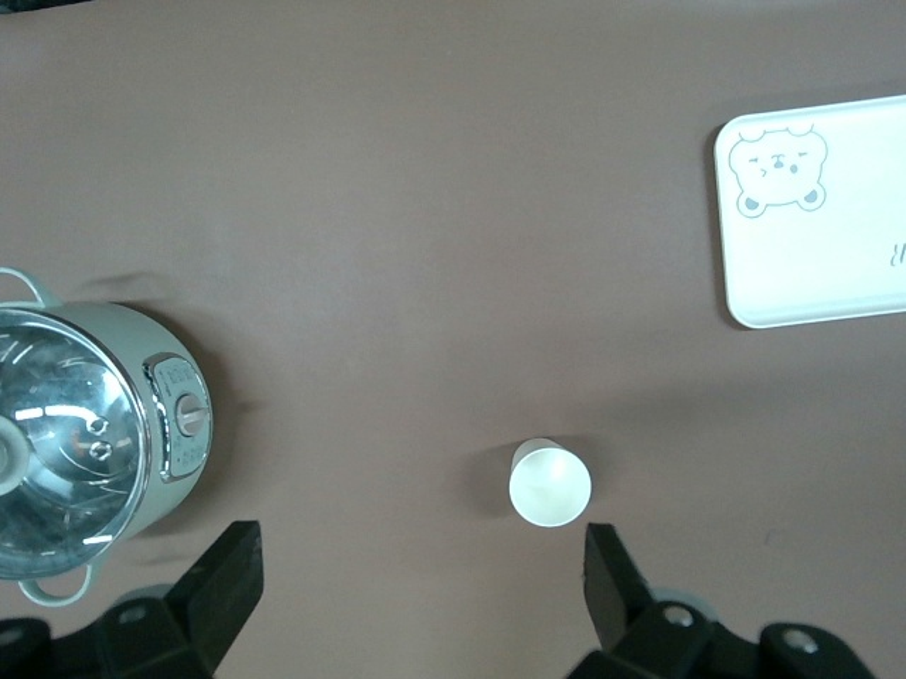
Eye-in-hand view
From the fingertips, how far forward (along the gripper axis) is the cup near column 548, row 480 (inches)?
approximately 13.5 in
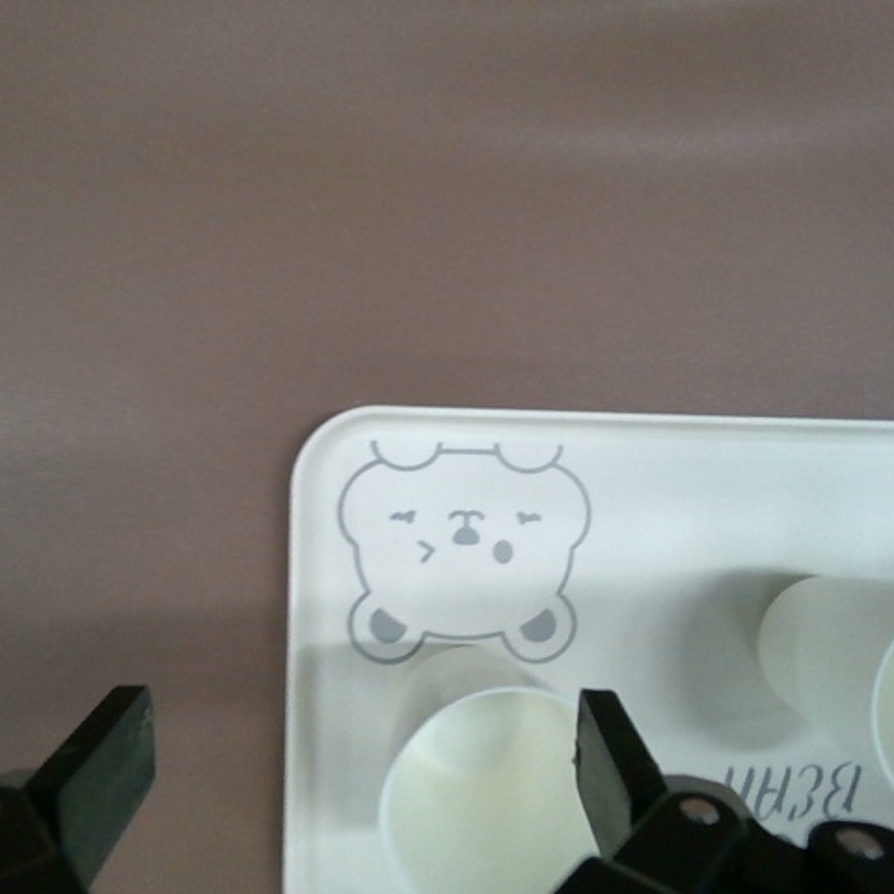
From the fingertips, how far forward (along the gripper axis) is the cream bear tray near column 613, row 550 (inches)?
approximately 5.4 in
